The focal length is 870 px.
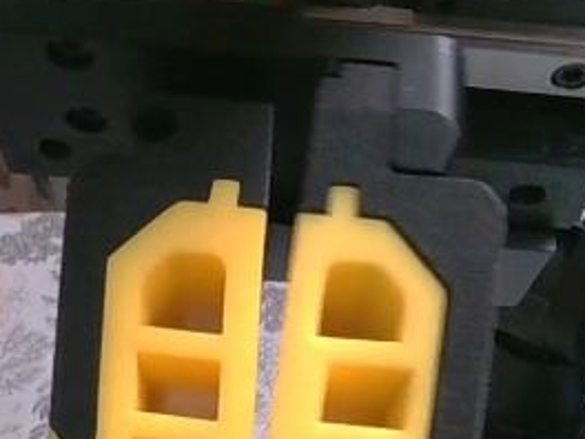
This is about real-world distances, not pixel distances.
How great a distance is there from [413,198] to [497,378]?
0.394 m

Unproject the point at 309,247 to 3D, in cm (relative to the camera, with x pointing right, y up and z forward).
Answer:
(0.2, -0.4, 11.0)

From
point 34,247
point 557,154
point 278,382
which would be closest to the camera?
point 278,382

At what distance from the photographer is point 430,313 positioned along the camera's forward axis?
0.109 meters

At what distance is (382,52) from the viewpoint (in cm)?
11.9

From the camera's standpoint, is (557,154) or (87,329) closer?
(87,329)

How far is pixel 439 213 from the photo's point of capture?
0.112 metres

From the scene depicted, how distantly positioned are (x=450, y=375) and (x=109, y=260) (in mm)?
45

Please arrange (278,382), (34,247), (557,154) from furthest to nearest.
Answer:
(34,247)
(557,154)
(278,382)

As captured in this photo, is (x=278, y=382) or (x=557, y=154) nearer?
(x=278, y=382)

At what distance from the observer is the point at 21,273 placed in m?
0.629

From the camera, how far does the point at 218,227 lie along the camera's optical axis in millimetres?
111

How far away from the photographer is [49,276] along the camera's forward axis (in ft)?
2.060

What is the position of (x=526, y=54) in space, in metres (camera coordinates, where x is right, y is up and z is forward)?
(0.033, 0.023, 0.128)

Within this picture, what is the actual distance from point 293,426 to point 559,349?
1.165ft

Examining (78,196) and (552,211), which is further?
(552,211)

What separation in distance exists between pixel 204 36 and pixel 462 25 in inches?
1.50

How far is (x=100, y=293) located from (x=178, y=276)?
1.1 cm

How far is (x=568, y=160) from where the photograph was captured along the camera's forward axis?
0.139 meters

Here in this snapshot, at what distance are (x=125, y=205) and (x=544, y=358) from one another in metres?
0.390

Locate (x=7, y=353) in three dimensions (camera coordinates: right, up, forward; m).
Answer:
(-0.188, -0.088, 0.552)

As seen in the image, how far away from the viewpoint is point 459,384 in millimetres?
108

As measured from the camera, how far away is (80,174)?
0.112 m
